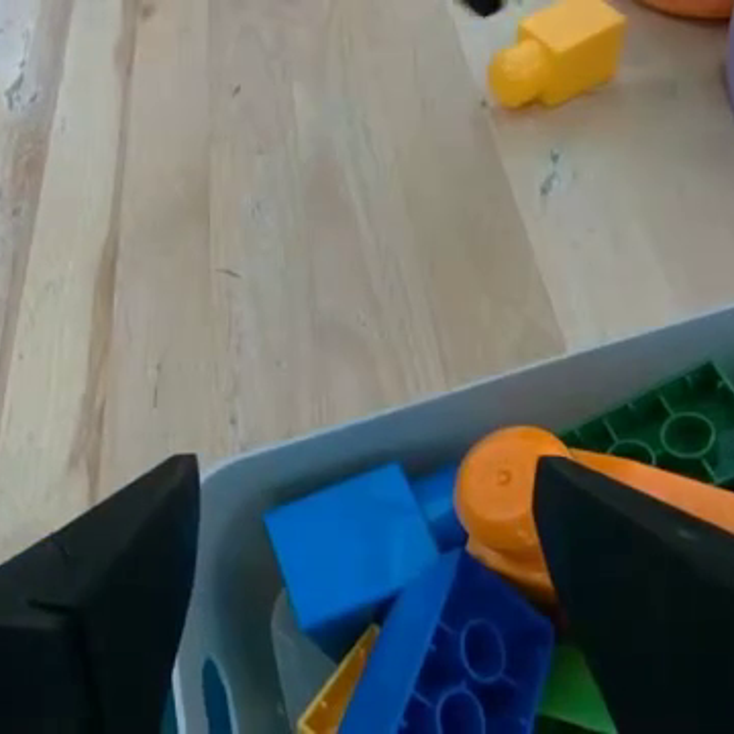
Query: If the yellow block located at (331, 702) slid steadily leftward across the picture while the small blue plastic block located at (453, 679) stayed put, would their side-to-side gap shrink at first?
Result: no
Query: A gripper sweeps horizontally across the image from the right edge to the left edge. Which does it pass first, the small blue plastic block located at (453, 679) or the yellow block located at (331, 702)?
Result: the small blue plastic block
